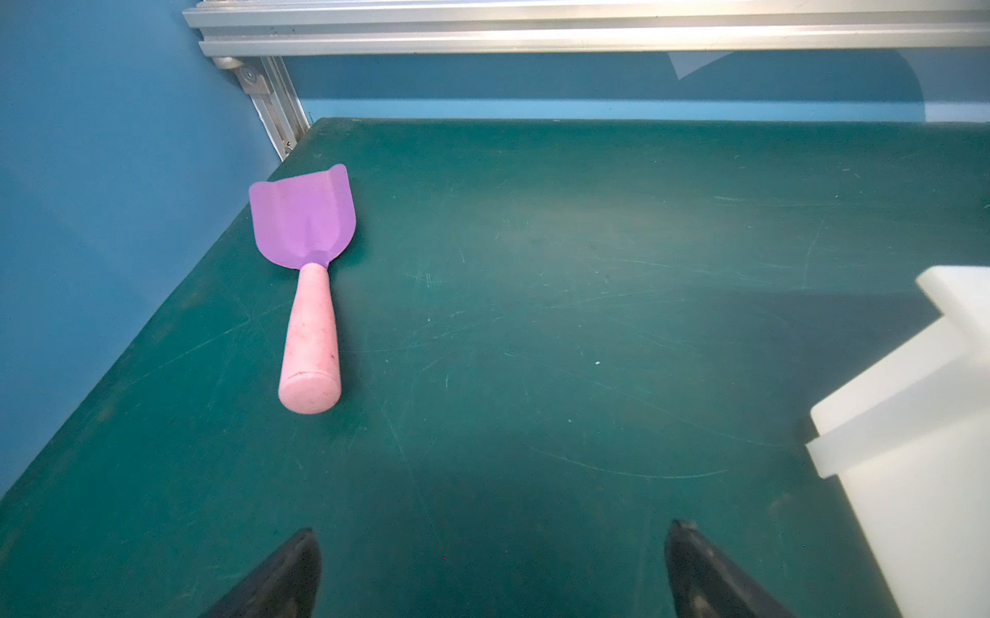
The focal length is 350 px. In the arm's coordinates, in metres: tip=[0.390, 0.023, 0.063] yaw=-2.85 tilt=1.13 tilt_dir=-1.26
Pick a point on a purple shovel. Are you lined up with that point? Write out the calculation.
Purple shovel: pixel (304, 207)
Spot straight below the gripper: (493, 561)
Gap right in the image ≈ -0.122 m
Gap up in the image ≈ 0.189 m
Image right, in the arm's axes = (cos(yaw), sin(yaw)) = (cos(-2.85), sin(-2.85)) = (-0.958, -0.287)
Image up, in the arm's axes = (-sin(yaw), cos(yaw)) = (0.287, -0.958)
Move = gap right × image right + gap up × image up = -0.122 × (-0.958, -0.287) + 0.189 × (0.287, -0.958) = (0.171, -0.146) m
Target = tip + move = (0.390, 0.023) + (0.171, -0.146) = (0.561, -0.123) m
Distance to move = √(0.171² + (-0.146)²) = 0.225 m
Lined up (within 0.02 m)? 0.225 ≥ 0.02, so no
